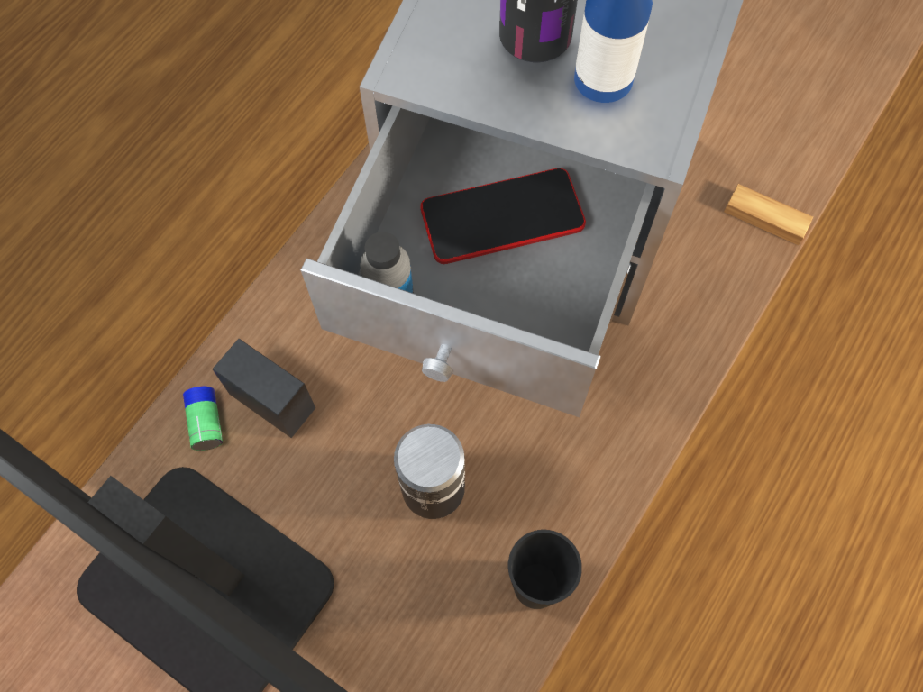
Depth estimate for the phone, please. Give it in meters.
0.930

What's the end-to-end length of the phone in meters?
0.153

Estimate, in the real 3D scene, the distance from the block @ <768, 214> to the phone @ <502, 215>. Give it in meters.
0.357

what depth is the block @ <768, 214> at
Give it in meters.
1.095

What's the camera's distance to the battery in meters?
0.989

